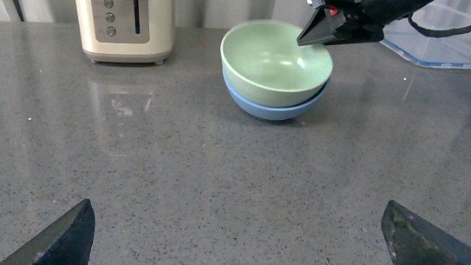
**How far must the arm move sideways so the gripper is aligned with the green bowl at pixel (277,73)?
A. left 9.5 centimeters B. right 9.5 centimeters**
B. right 9.5 centimeters

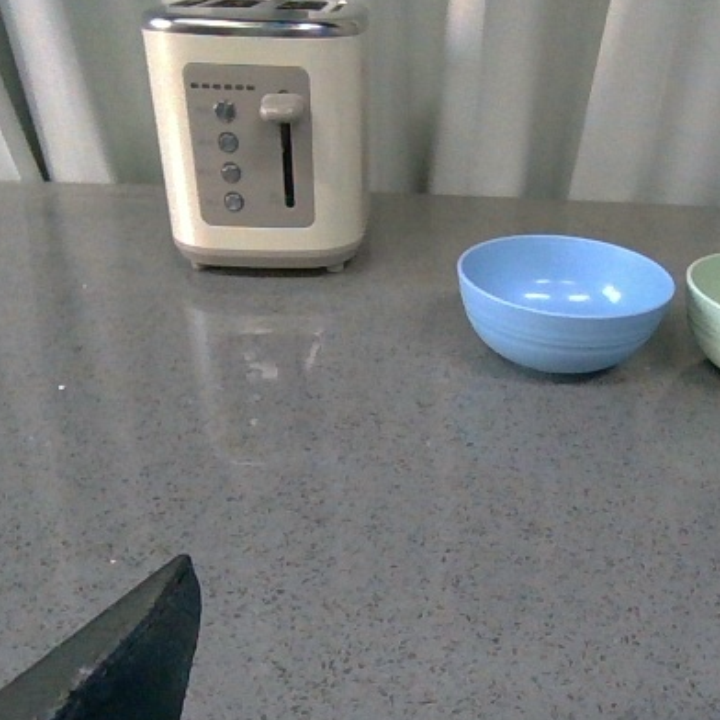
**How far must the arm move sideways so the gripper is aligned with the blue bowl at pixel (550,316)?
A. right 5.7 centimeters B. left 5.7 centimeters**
A. right 5.7 centimeters

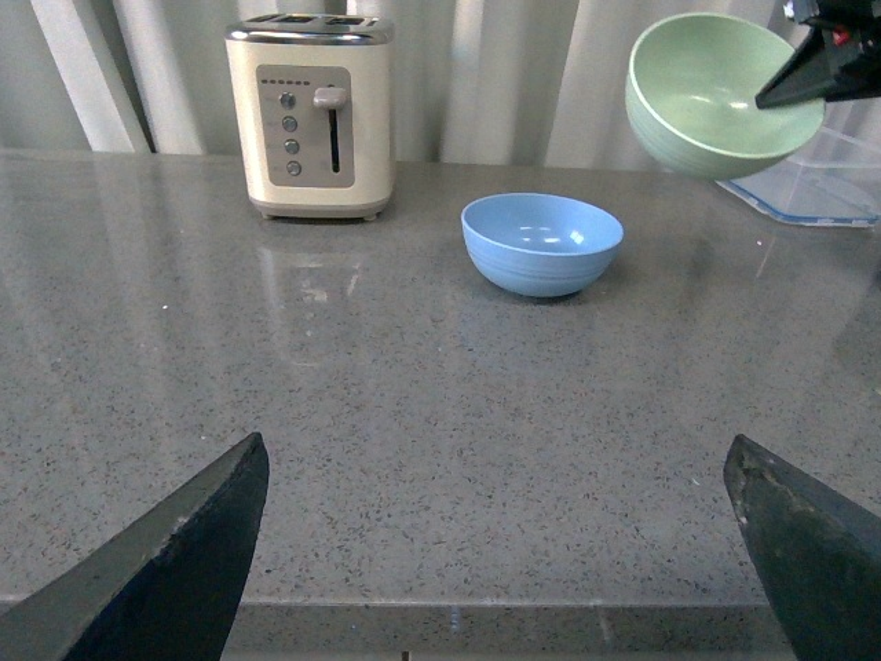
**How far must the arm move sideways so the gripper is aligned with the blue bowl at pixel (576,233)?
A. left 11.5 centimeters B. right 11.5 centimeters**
B. right 11.5 centimeters

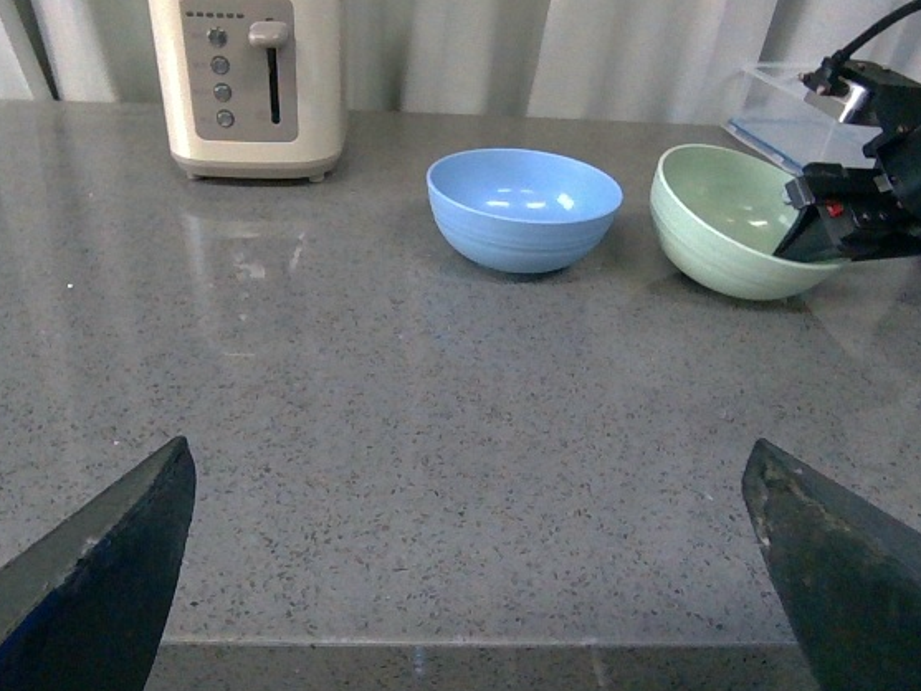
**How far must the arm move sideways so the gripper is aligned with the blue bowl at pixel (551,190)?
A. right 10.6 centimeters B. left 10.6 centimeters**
A. right 10.6 centimeters

